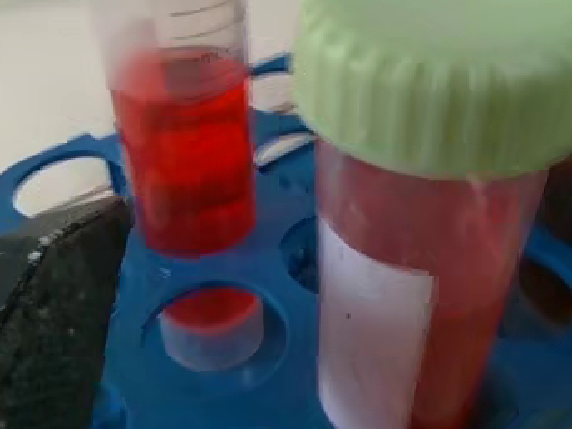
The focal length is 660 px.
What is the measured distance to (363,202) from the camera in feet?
0.26

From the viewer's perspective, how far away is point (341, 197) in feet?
0.27

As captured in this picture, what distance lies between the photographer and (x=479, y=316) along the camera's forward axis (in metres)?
0.09

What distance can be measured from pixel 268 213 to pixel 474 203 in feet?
0.27

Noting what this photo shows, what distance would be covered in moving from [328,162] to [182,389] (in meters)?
0.05

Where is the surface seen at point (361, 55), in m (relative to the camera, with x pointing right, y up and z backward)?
(0.008, 0.016, -0.066)

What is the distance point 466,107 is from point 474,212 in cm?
1.6

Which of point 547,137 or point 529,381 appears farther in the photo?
point 529,381

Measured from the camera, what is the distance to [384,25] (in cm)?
6.8

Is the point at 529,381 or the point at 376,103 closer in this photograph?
the point at 376,103

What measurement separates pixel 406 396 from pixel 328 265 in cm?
2.4

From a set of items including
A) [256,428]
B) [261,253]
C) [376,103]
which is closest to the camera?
[376,103]

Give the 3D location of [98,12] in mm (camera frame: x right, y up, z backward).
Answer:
(-33, 36, -117)

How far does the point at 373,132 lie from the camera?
69 millimetres

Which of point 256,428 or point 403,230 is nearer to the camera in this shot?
point 403,230

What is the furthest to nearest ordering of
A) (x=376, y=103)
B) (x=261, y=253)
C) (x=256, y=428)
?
(x=261, y=253) > (x=256, y=428) > (x=376, y=103)

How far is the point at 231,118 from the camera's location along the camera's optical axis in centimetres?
13.2

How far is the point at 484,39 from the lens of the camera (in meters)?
0.07

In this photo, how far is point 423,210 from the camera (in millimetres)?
76

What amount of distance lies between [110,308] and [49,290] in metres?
0.02

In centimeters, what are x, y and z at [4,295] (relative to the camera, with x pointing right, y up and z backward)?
(-2.8, -0.8, -6.7)

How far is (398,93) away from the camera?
6.5 cm
